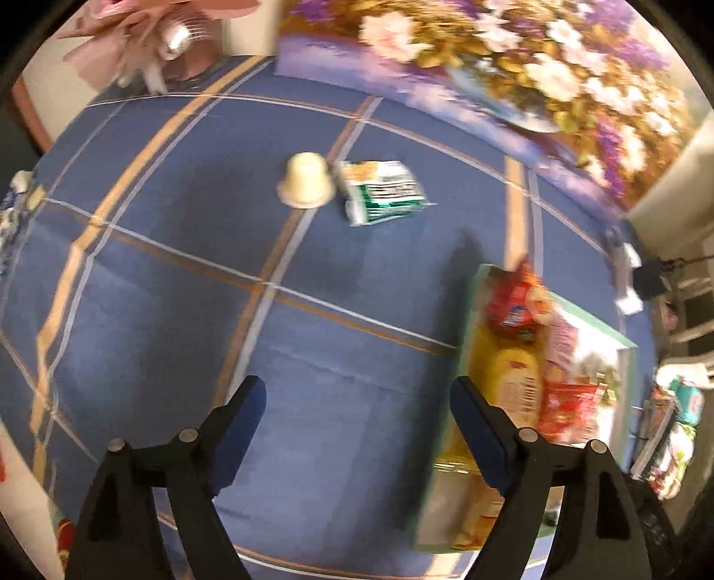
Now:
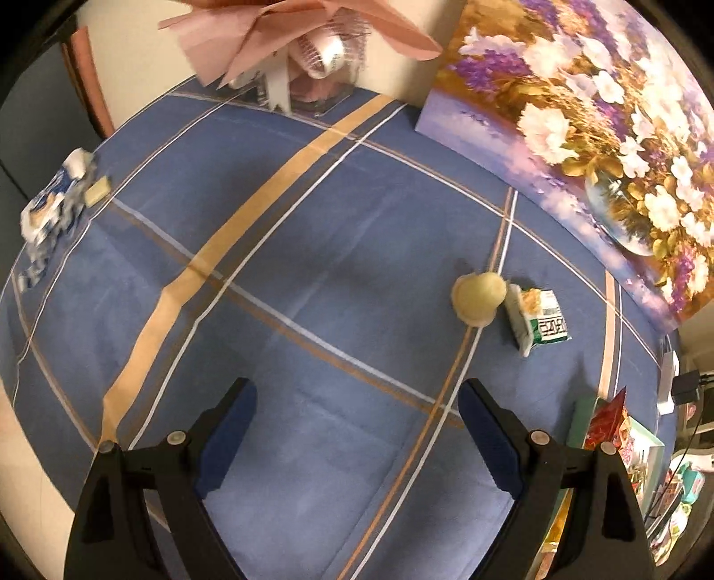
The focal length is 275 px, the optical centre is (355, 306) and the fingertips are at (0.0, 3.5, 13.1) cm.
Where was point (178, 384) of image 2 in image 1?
[83, 310]
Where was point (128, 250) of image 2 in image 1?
[55, 229]
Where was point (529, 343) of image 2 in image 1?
[360, 207]
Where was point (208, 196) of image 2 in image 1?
[105, 173]
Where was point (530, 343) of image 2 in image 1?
[361, 208]
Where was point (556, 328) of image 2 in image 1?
[402, 192]
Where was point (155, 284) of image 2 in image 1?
[69, 244]
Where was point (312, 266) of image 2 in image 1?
[167, 197]
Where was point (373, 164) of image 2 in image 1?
[228, 110]
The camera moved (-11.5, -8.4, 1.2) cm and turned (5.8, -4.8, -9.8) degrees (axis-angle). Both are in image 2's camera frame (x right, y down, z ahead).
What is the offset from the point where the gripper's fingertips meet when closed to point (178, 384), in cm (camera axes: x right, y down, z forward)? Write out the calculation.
Match in image 1: (83, 310)
Lens distortion: too large to triangulate
Depth by eye: about 17.2 cm
Right of the camera: about -13.6 cm
Down from the camera: about 6.0 cm
Offset = (right, down, depth) - fingertips = (-13.6, 6.0, 17.2) - (0.0, 3.5, 13.1) = (-13.6, 2.5, 4.1) cm
Would closing now pinch that exact spot? no
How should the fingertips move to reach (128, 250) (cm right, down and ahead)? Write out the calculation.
Match in image 1: (55, 229)
Lens distortion: too large to triangulate
Depth by eye: about 20.2 cm
Right of the camera: about -22.9 cm
Down from the camera: about -5.6 cm
Offset = (right, down, depth) - fingertips = (-22.9, -5.6, 20.2) - (0.0, 3.5, 13.1) = (-22.9, -9.1, 7.1) cm
Would closing now pinch that exact spot? no
